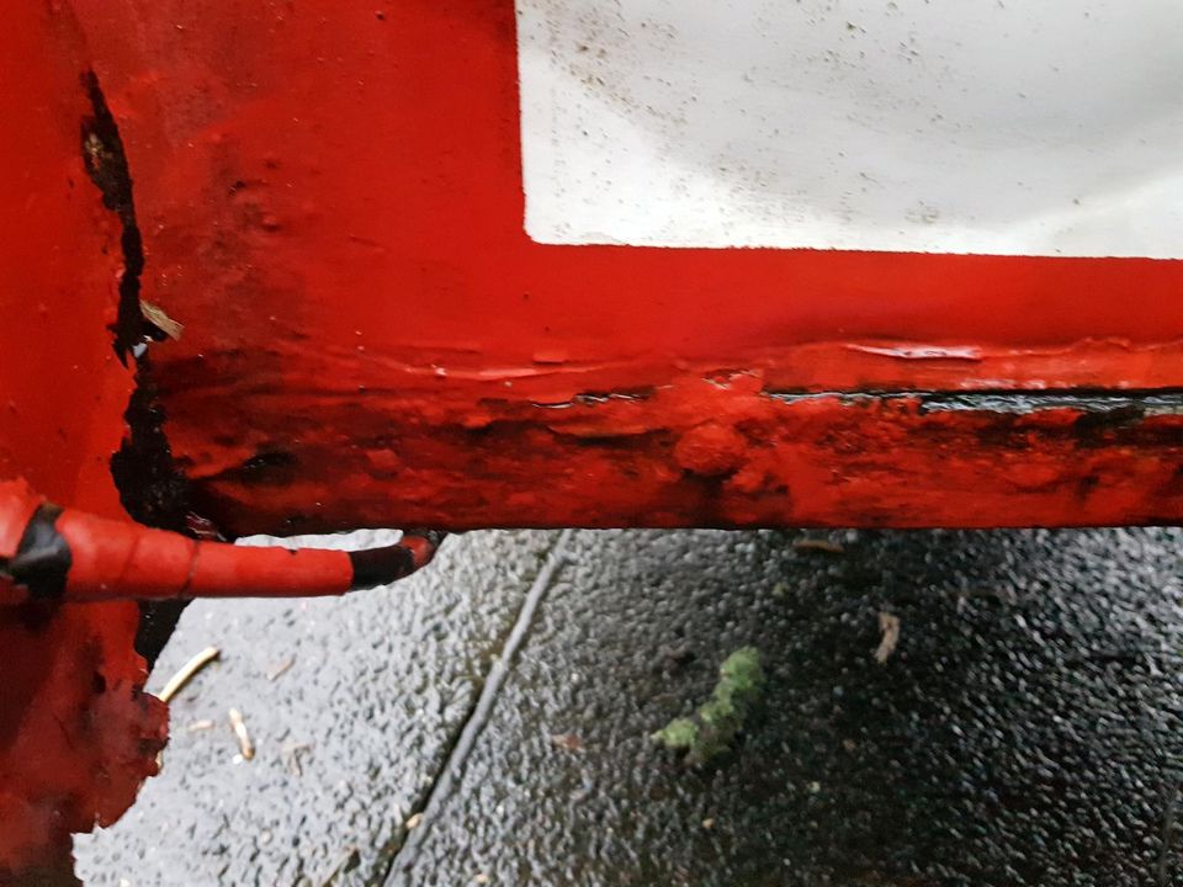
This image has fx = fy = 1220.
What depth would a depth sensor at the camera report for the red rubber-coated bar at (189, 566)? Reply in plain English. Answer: Its depth is about 11.4 inches.
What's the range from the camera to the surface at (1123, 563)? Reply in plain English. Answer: Looks like 24.5 inches.
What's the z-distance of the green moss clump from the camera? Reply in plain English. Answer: Roughly 20.8 inches.
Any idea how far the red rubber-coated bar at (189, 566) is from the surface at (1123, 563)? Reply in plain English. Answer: 19.5 inches
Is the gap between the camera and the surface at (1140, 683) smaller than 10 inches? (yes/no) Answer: No.
